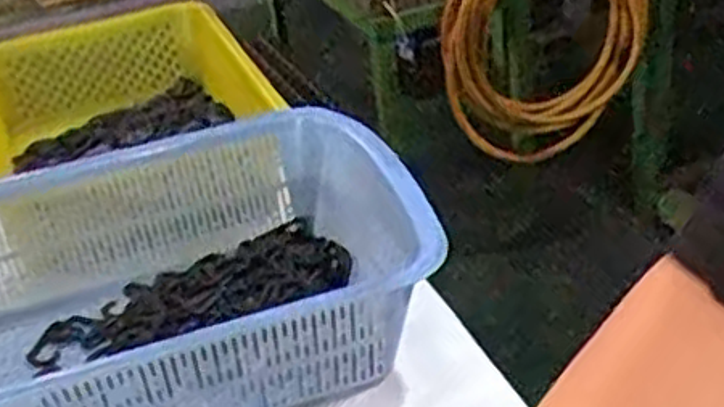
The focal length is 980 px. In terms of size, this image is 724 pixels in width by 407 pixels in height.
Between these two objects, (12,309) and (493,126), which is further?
(493,126)

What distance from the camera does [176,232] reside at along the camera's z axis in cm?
77.5

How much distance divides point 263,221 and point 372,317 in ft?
0.784

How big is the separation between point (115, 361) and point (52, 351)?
0.613 ft

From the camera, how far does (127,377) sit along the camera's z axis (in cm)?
53.5

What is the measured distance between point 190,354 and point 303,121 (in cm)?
28.5

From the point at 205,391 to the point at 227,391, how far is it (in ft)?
0.048

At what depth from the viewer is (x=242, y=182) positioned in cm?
78.1

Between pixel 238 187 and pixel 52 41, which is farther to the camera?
pixel 52 41

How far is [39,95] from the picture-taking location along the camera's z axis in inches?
40.04

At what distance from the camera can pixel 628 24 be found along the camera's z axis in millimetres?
1711

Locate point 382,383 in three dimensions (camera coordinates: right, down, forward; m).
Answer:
(0.013, 0.117, 0.627)

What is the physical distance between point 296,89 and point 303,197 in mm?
1717

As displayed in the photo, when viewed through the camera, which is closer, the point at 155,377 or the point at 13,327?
the point at 155,377

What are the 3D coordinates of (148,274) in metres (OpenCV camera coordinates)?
(-0.167, 0.056, 0.767)

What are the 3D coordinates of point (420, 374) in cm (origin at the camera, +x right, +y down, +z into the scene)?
(3.8, 11.1, 62.9)

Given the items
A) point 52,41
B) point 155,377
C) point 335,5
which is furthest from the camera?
point 335,5

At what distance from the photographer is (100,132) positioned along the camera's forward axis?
3.341 ft

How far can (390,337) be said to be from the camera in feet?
2.008

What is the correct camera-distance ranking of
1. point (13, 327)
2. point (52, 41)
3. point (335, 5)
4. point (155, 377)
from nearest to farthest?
1. point (155, 377)
2. point (13, 327)
3. point (52, 41)
4. point (335, 5)

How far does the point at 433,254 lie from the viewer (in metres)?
0.579

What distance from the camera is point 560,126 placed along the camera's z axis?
1.755 meters

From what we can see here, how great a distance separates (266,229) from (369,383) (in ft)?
0.713
